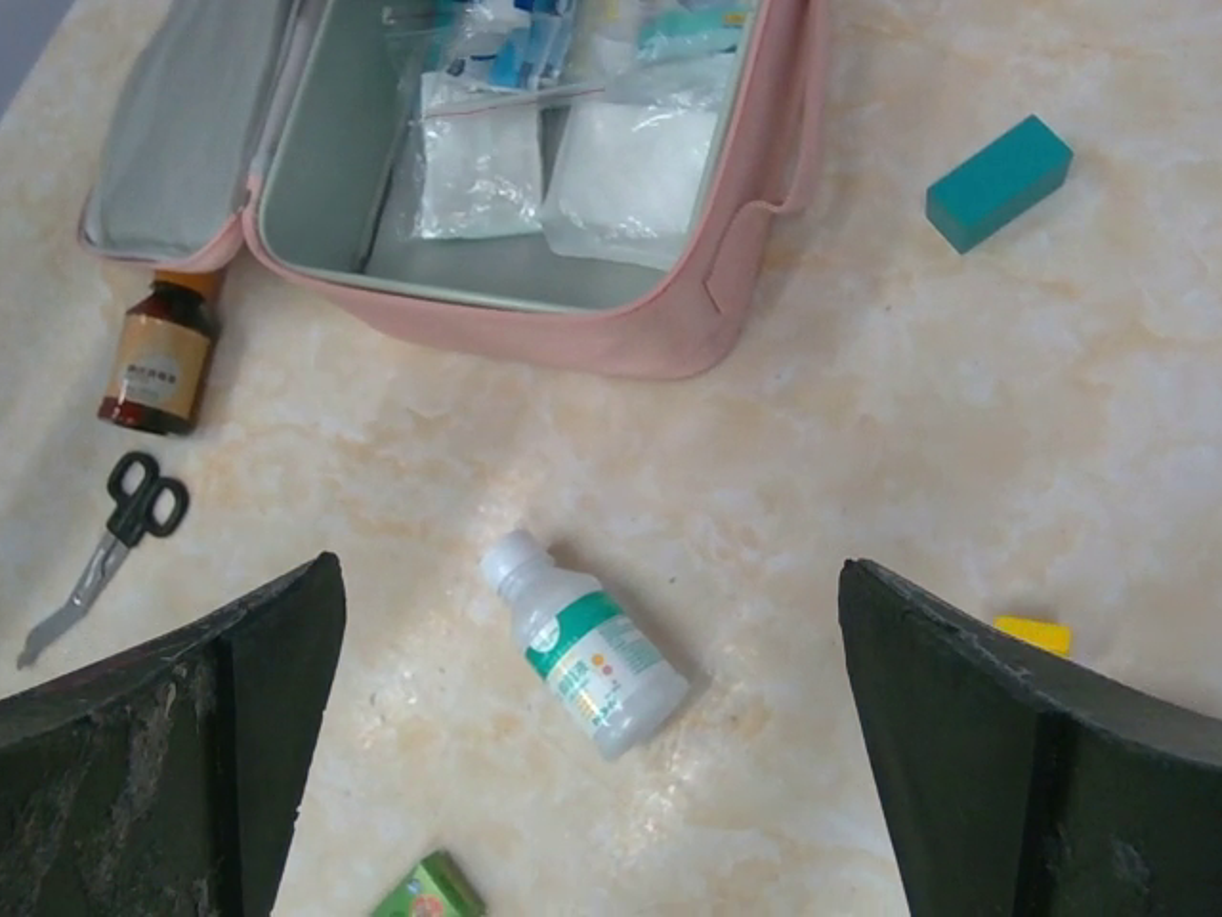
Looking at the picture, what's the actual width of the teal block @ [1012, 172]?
31 mm
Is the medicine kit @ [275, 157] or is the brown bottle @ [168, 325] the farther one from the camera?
the brown bottle
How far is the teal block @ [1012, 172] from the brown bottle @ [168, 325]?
425 mm
